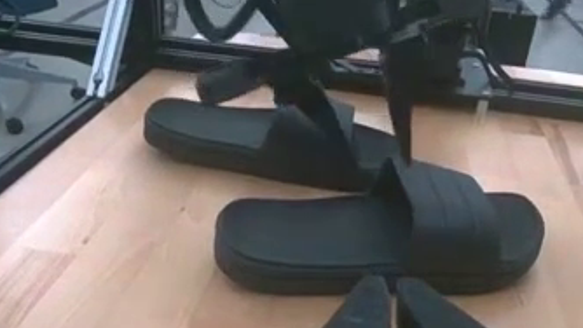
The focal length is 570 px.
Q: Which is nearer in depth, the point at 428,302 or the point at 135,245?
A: the point at 428,302
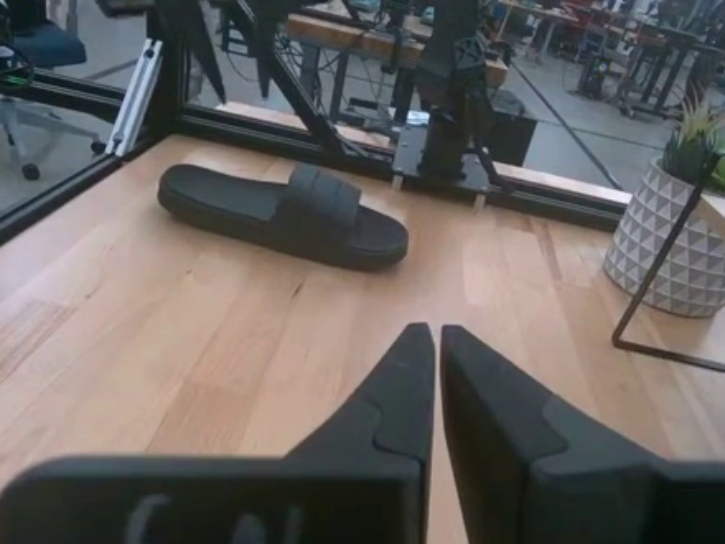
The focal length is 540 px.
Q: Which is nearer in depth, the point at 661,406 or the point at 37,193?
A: the point at 661,406
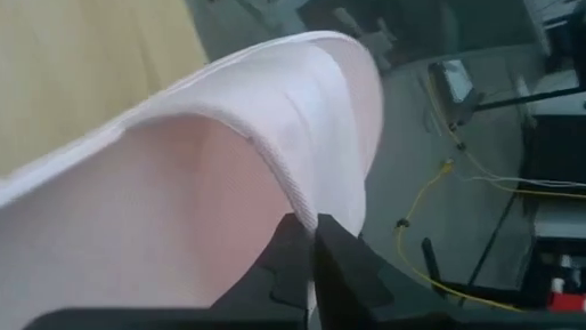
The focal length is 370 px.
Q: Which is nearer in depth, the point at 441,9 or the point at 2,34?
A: the point at 2,34
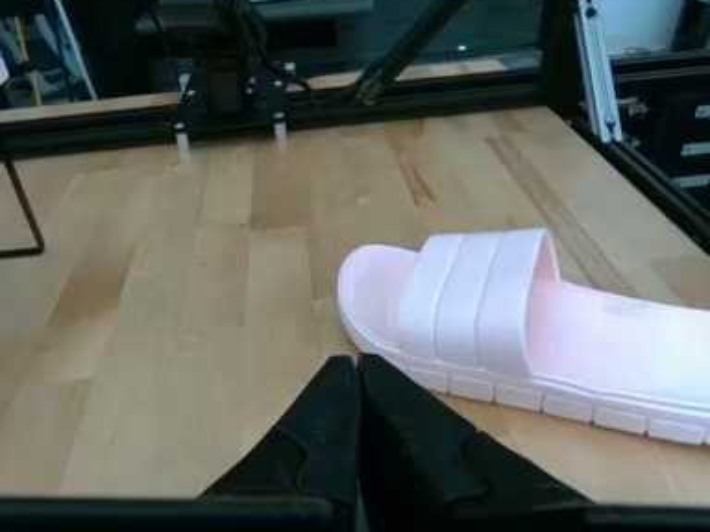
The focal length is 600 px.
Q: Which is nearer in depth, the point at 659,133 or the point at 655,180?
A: the point at 655,180
